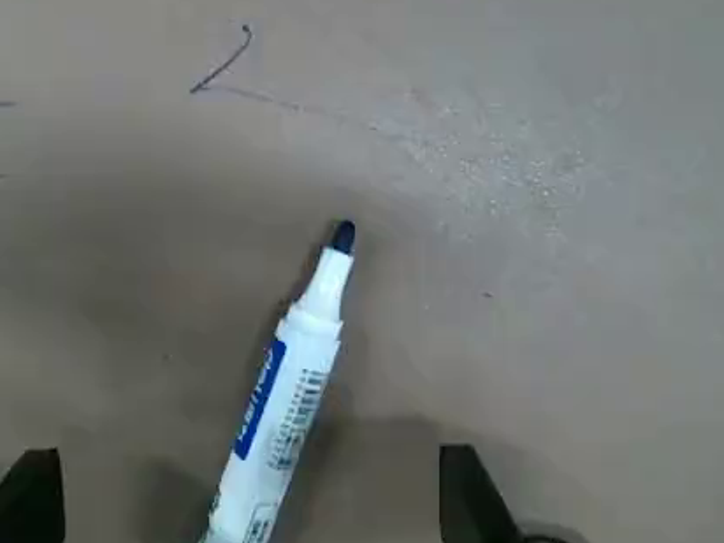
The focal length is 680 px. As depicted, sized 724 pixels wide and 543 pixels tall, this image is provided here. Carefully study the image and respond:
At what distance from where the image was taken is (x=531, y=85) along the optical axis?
16.0 cm

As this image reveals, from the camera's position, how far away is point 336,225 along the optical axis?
0.528 ft

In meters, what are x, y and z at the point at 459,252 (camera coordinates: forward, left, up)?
(0.163, -0.022, 0.005)

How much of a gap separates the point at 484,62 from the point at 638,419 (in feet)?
0.30

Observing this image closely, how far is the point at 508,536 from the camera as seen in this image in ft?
0.36

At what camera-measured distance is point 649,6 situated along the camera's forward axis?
0.523 ft

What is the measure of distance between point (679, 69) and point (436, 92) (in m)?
0.06

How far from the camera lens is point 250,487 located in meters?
0.16

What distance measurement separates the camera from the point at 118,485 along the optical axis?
0.540 feet

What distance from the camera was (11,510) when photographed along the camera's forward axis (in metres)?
0.11

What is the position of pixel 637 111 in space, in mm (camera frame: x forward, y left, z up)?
(162, -63, 37)

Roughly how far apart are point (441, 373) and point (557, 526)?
45 mm

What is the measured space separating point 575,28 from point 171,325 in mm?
118

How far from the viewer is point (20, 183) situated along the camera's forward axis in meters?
0.16

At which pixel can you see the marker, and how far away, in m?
[273,406], 0.156 m
